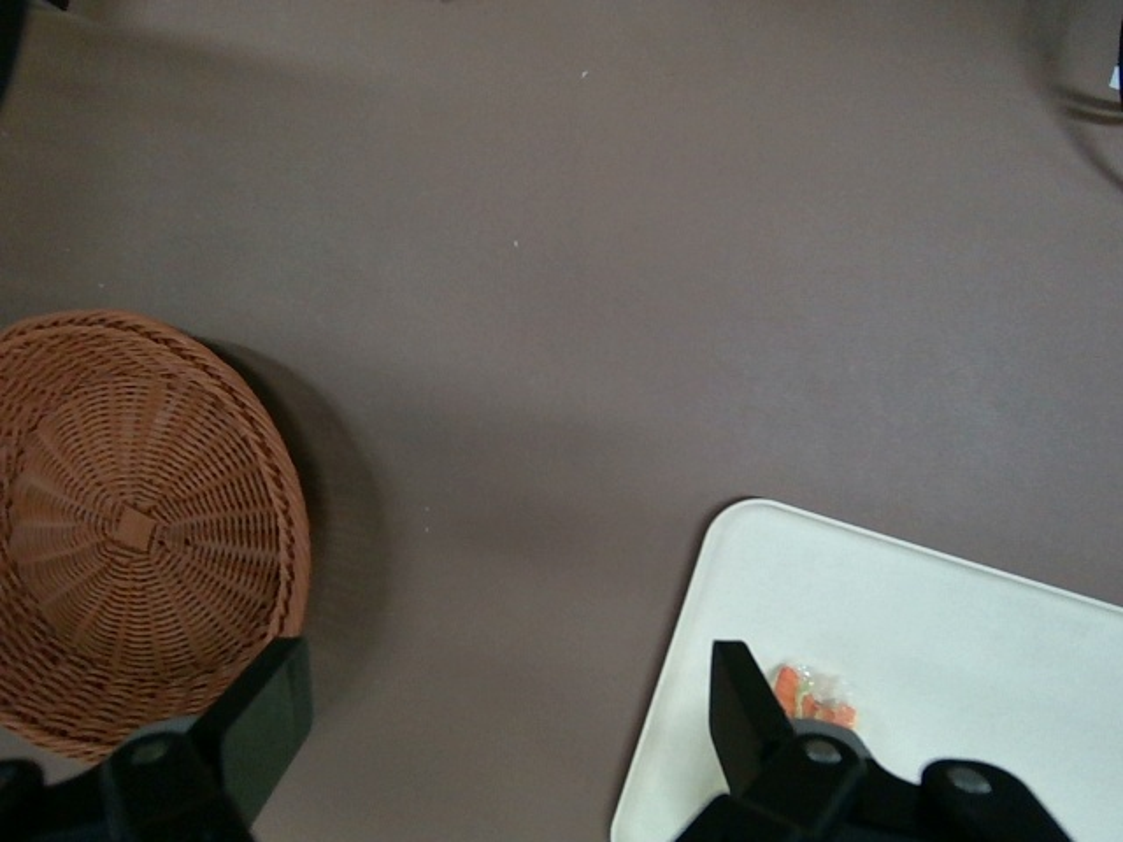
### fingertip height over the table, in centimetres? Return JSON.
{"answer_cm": 27.7}

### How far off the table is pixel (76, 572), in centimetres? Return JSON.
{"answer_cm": 1.6}

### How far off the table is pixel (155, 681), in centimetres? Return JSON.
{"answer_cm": 1.7}

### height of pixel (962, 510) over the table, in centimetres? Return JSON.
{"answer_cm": 0.0}

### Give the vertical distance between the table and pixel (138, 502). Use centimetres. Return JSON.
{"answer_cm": 1.9}

